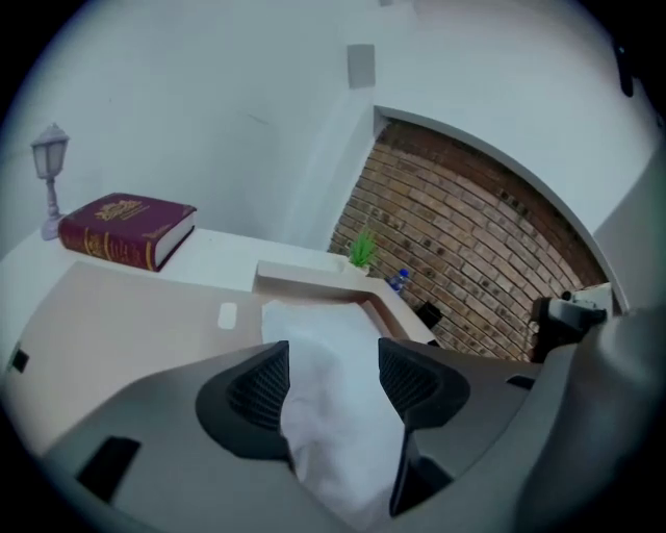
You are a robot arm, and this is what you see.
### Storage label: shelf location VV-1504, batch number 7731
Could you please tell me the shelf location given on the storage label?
VV-1504

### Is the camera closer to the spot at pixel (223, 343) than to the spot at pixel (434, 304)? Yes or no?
yes

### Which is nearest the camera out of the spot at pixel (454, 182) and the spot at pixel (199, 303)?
Of the spot at pixel (454, 182) and the spot at pixel (199, 303), nearest the camera position is the spot at pixel (199, 303).

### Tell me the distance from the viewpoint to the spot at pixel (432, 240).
The z-distance from the camera to the spot at pixel (432, 240) is 682 millimeters.

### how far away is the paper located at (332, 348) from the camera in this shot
From the viewpoint of this photo, the paper located at (332, 348) is 179 millimeters away.

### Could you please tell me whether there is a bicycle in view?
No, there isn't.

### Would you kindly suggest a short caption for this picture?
Gripper holding a white sheet near a shelf

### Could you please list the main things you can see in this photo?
Gripper jaws, white sheet, thick book, lantern ornament, green plant, brick wall

